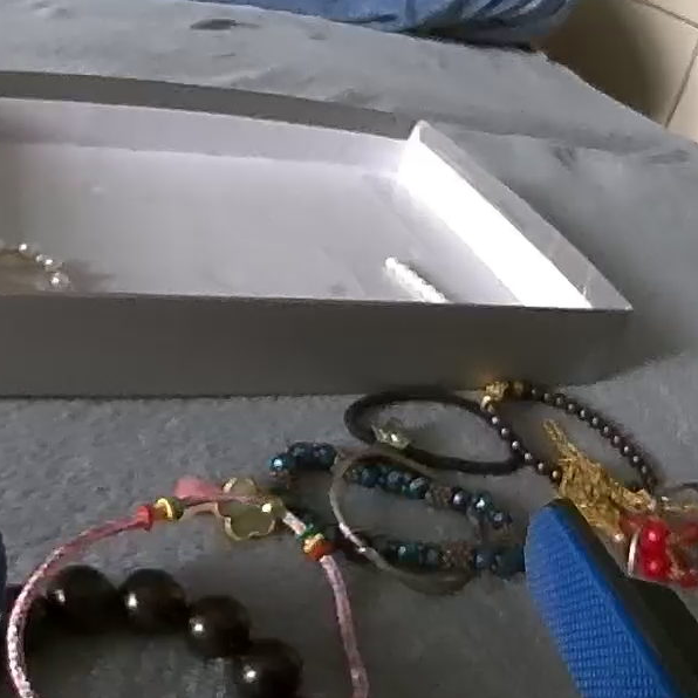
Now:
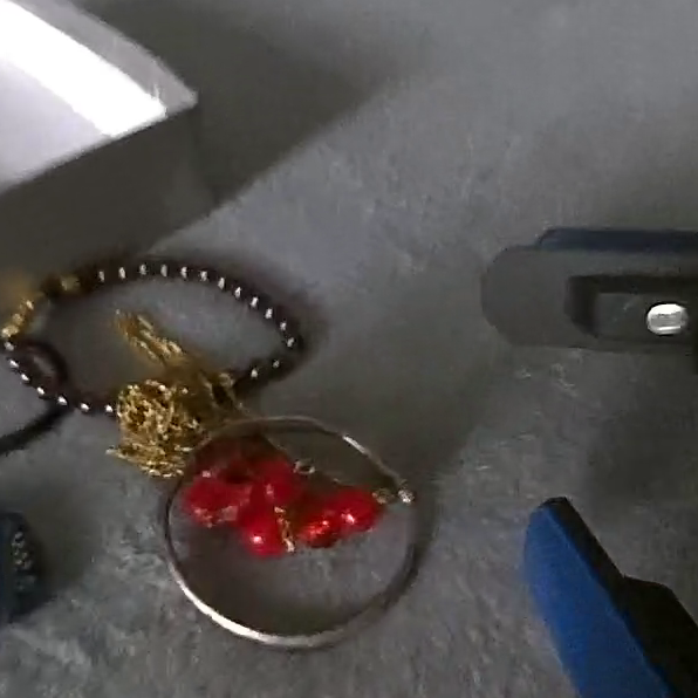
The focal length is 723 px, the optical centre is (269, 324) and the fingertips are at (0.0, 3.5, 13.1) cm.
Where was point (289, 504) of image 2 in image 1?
[673, 556]
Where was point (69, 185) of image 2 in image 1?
[533, 325]
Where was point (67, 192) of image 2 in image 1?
[530, 329]
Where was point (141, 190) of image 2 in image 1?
[570, 350]
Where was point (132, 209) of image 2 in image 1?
[560, 359]
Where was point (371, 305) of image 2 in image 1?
[690, 478]
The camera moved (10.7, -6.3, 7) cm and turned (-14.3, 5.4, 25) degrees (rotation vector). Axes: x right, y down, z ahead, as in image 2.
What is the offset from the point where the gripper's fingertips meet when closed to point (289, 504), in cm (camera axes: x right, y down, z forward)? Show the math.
Same point in image 1: (673, 556)
Lens distortion: too large to triangulate
Estimated depth ≈ 12.8 cm
Right of the camera = (x − centre x) × depth ÷ focal length = (289 − 269) × 12.8 ÷ 723 = 0.4 cm
Down from the camera = (y − centre y) × depth ÷ focal length = (504 − 324) × 12.8 ÷ 723 = 3.2 cm
From the fingertips = (right, down, depth) − fingertips = (0.4, 3.2, 12.8) − (0.0, 3.5, 13.1) = (0.4, -0.3, -0.3) cm
Is that point where the fingertips would close? yes
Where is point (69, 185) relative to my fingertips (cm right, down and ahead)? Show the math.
Same point in image 1: (533, 325)
Lens distortion: too large to triangulate
Estimated depth ≈ 16.7 cm
Right of the camera ≈ -4.8 cm
Down from the camera ≈ -3.3 cm
From the fingertips = (right, down, depth) − fingertips = (-4.8, -3.3, 16.7) − (0.0, 3.5, 13.1) = (-4.8, -6.8, 3.6) cm
Is that point where the fingertips would close? no
